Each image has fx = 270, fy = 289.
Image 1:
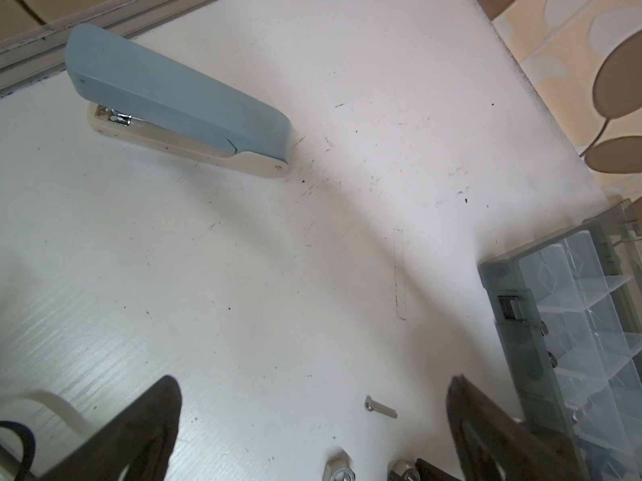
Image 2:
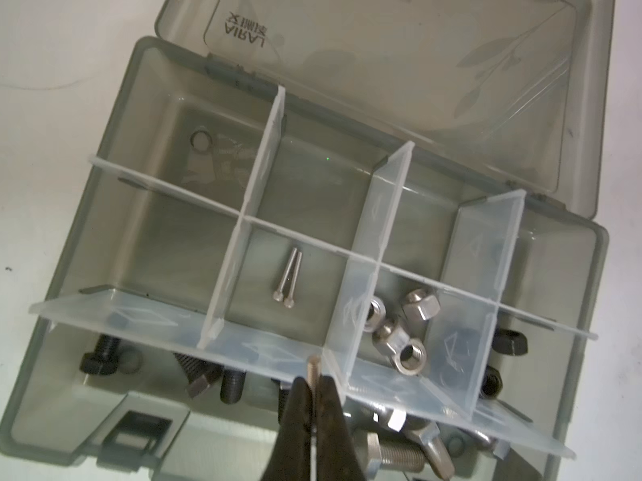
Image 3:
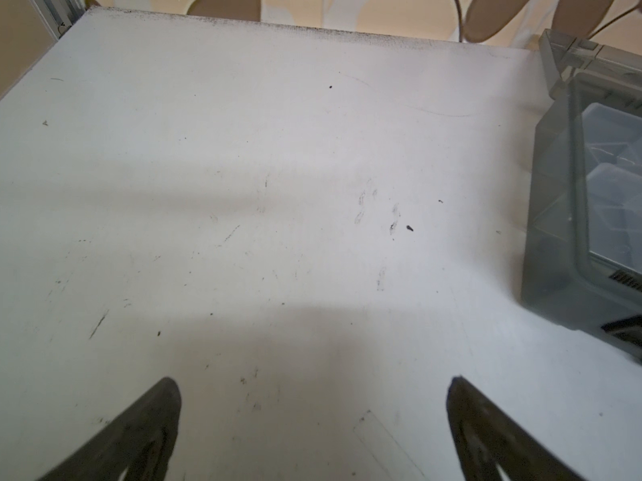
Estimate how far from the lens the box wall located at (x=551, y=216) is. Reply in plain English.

167 mm from the camera.

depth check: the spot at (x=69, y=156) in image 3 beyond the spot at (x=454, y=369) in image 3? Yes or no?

yes

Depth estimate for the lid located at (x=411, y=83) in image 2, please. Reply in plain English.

That's 200 mm.

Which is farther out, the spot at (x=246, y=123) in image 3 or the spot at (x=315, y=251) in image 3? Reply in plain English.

Looks like the spot at (x=246, y=123) in image 3.

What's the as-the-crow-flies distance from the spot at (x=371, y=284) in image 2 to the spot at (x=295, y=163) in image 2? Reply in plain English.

Looks like 96 mm.

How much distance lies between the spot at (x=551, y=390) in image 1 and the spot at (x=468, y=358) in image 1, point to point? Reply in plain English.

Just about 78 mm.

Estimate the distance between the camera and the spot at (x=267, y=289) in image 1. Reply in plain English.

Estimated at 233 mm.

